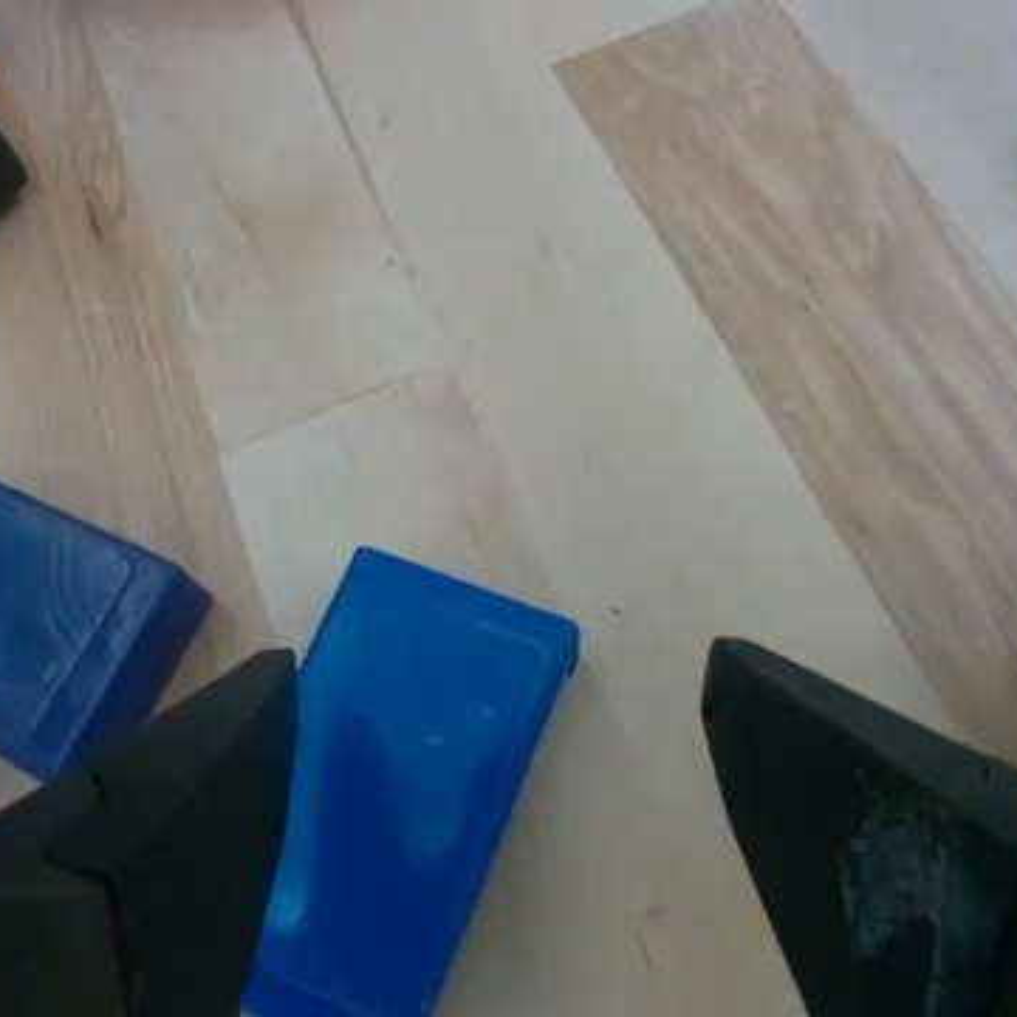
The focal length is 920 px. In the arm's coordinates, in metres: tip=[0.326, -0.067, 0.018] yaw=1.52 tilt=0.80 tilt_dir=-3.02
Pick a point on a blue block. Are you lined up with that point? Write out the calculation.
Blue block: pixel (399, 778)
Spot straight below the gripper: (518, 699)
Gap right in the image ≈ -0.016 m
Gap up in the image ≈ -0.010 m
Image right, in the arm's axes = (cos(yaw), sin(yaw)) = (cos(1.52), sin(1.52)) = (0.051, 0.999)
Image up, in the arm's axes = (-sin(yaw), cos(yaw)) = (-0.999, 0.051)
Move = gap right × image right + gap up × image up = -0.016 × (0.051, 0.999) + (-0.010) × (-0.999, 0.051) = (0.009, -0.016) m
Target = tip + move = (0.326, -0.067) + (0.009, -0.016) = (0.335, -0.083) m
Length of the move = √(0.009² + (-0.016)²) = 0.018 m
Lined up (within 0.02 m)? 0.018 < 0.02, so yes
